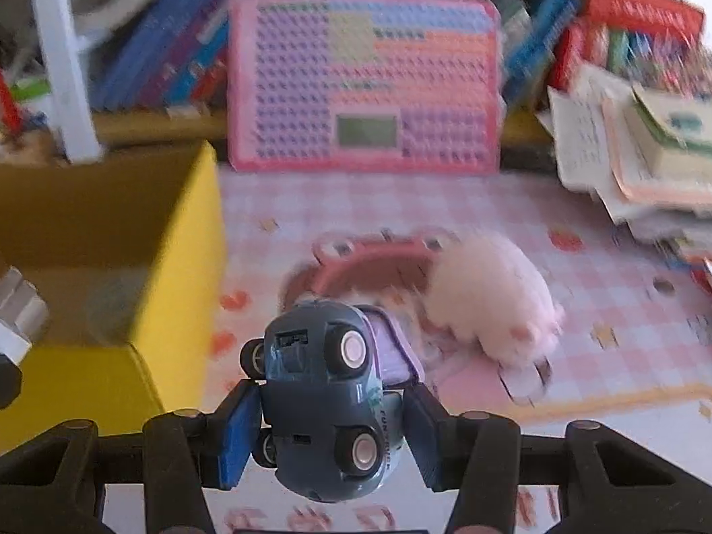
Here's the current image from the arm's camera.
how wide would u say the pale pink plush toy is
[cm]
7.1 centimetres
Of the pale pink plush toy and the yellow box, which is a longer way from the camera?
The yellow box
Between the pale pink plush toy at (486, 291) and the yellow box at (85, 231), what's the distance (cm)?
34.6 centimetres
